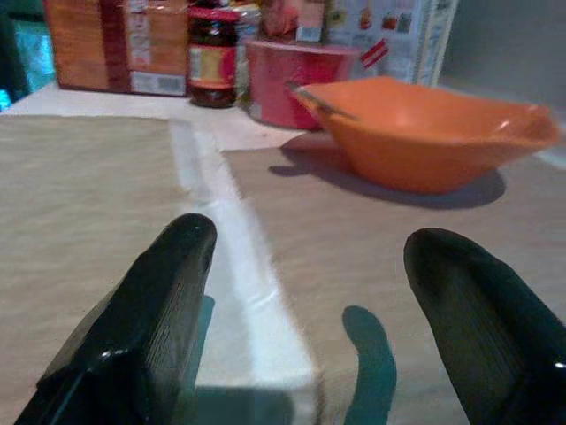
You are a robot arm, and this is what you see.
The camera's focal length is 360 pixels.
Prompt: How far is the point at (215, 51) from me, looking through this camera, in centimetres? Round it.
Response: 41 cm

Prompt: Say which is more distant from the camera: the point at (291, 276) or the point at (34, 359).
Response: the point at (291, 276)

Prompt: Give the depth of the point at (111, 297) relative to the camera. Report lengths in centimetres. Round it.
Response: 7 cm

Prompt: In this image, is the point at (255, 286) over 8 cm away from the camera? True or false?
Response: true

